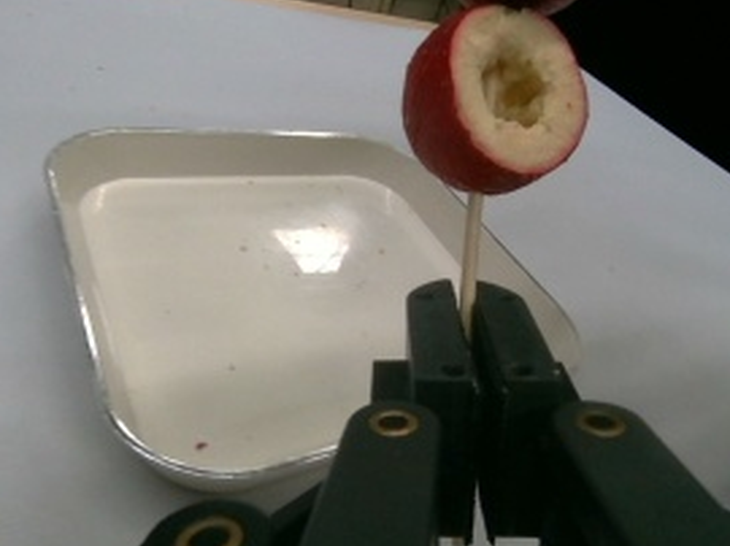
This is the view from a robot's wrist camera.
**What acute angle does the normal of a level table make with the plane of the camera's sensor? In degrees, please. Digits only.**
37

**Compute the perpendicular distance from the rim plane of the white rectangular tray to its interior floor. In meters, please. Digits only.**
0.016

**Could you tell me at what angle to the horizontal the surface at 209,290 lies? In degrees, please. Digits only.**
1

